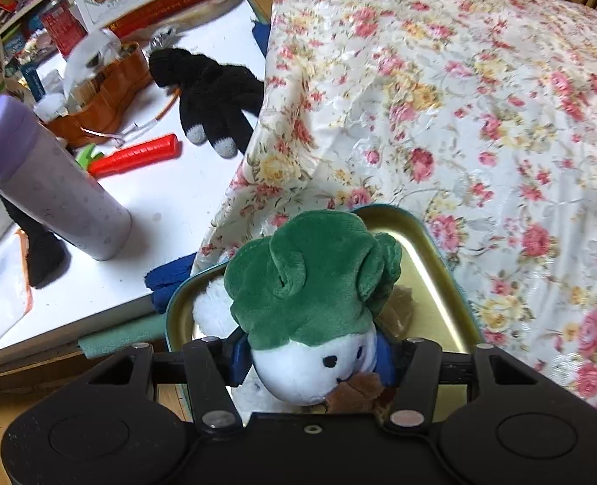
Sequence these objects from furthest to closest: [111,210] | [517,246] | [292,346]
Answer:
[111,210], [517,246], [292,346]

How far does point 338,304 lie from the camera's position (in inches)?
4.13

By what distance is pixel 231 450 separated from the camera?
5.2 centimetres

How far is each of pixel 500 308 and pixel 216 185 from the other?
262mm

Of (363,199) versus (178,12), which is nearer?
(363,199)

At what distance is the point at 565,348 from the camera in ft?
0.461

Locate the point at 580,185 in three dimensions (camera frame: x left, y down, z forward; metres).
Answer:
(-0.204, -0.044, 0.162)

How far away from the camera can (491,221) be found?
18.4cm

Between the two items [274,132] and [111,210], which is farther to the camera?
[111,210]

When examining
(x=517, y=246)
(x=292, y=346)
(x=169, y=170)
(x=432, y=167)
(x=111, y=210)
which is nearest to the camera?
(x=292, y=346)

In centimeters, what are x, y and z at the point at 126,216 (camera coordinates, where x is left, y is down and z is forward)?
(16.9, -2.6, 28.1)

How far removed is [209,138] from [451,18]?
0.296 metres

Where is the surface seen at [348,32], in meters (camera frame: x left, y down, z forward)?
(-0.049, -0.218, 0.277)

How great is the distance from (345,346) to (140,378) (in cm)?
6.6

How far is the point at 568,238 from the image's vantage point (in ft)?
0.513

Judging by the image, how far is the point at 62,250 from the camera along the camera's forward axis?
28.1 cm

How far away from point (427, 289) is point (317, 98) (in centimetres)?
19.4

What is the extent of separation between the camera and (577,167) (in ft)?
0.548

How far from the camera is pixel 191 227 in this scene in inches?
11.08

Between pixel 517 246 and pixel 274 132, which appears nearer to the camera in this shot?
pixel 517 246

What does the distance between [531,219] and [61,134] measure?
0.503 meters

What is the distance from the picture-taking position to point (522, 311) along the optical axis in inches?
6.51

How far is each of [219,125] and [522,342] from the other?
1.072 ft
